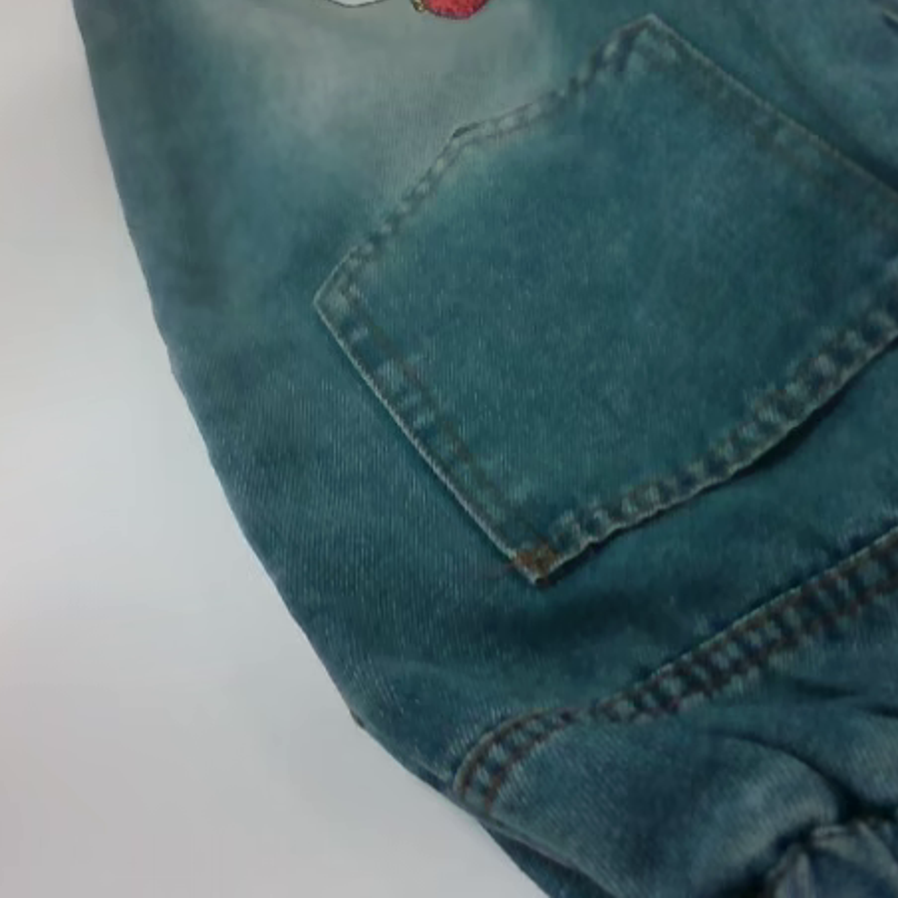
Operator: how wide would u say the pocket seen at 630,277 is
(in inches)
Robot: About 4.7 in, judging by the image.
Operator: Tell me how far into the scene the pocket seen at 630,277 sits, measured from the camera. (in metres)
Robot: The pocket seen at 630,277 sits about 0.292 m away.
